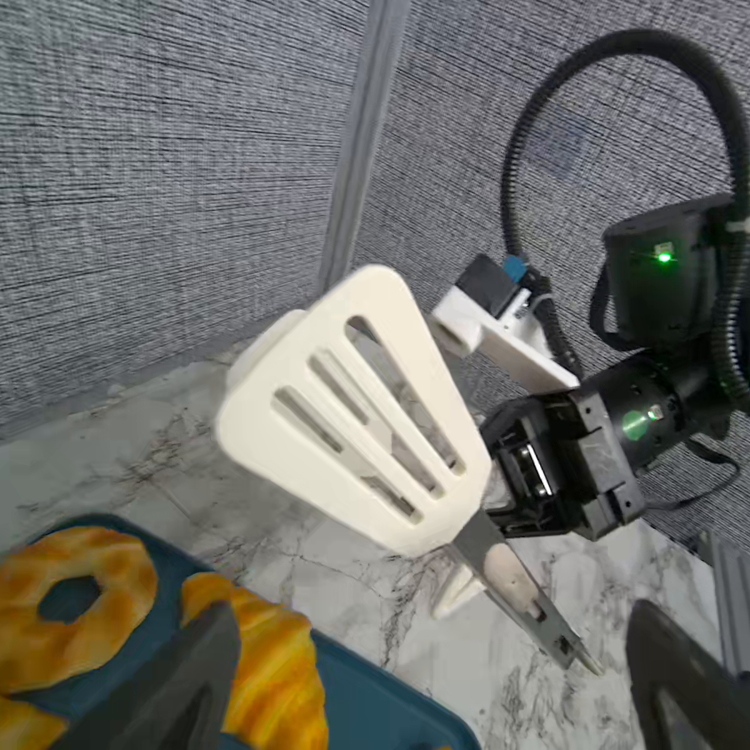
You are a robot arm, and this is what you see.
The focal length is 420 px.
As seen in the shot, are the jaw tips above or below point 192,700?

The jaw tips appear above point 192,700 in the shot.

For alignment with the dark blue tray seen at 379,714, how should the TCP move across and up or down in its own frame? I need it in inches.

Move 1.4 in to the left and 10.5 in down.

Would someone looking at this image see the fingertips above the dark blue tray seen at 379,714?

Yes.

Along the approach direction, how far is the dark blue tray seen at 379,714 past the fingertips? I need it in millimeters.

It's 118 mm.

